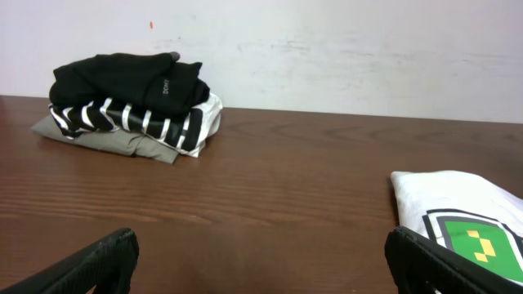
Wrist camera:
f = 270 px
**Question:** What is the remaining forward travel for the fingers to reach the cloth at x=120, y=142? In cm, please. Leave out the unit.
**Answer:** 28.9

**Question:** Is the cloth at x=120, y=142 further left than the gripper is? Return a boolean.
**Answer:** true

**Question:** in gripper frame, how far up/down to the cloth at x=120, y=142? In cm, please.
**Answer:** down by 9.6

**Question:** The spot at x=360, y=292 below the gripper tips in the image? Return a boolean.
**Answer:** true

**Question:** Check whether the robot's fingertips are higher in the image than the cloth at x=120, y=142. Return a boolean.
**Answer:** false

